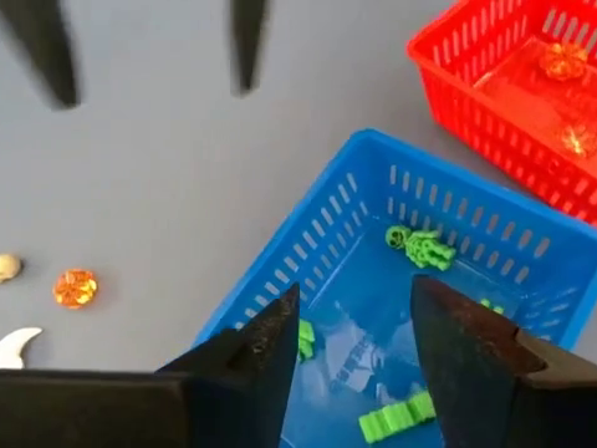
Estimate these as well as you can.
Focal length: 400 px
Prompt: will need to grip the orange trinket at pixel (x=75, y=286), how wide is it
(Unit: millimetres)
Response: 27

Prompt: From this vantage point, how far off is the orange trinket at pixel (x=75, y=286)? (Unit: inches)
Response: 9.5

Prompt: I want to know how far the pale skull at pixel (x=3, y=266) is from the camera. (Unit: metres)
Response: 0.256

